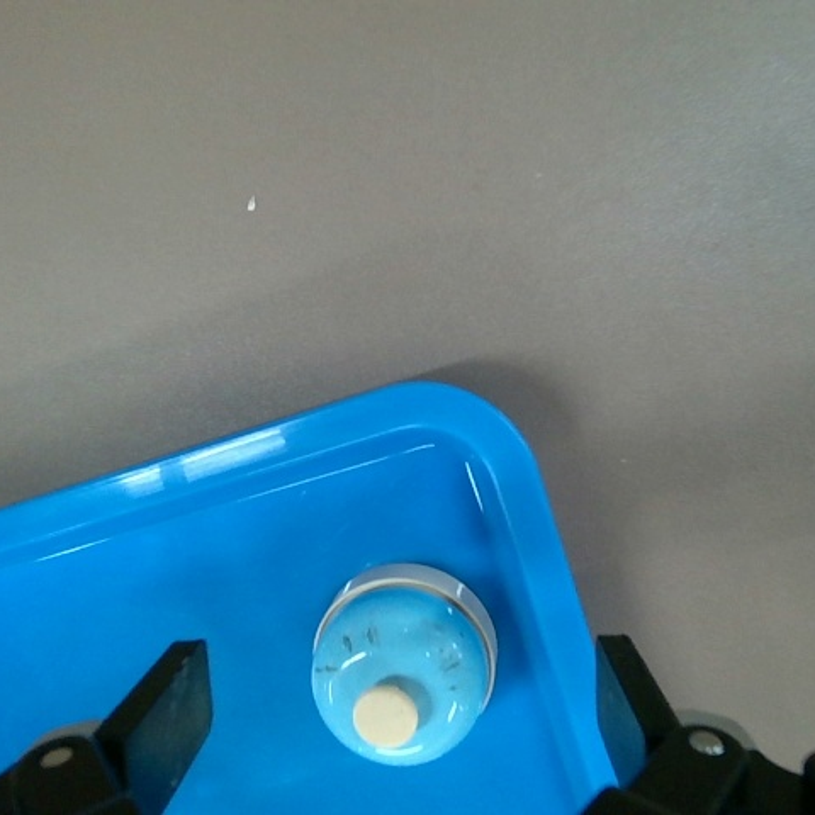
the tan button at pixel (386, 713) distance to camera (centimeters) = 19.8
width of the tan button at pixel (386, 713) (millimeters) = 20
